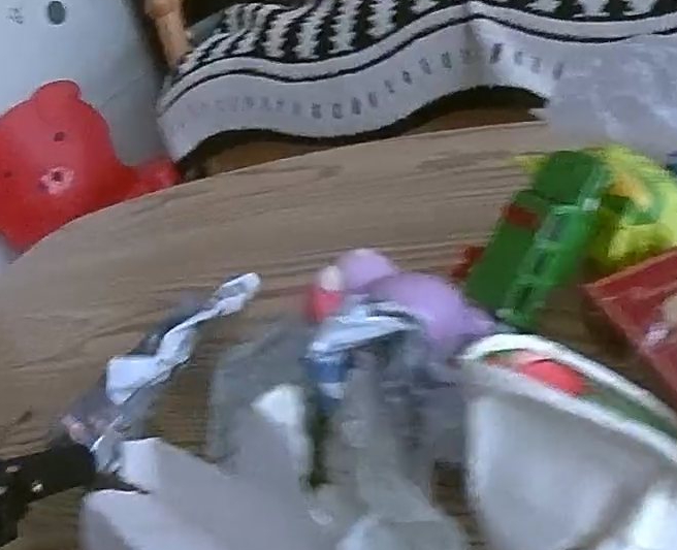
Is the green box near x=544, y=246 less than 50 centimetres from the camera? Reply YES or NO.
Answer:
YES.
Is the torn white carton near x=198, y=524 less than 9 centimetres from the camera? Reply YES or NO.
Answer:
NO.
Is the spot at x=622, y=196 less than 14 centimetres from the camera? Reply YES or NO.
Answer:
NO.
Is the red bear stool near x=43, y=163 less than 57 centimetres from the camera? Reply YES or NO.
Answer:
NO.
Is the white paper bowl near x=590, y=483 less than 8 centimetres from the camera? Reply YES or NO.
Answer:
NO.
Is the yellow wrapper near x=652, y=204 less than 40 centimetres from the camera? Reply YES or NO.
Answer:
YES.
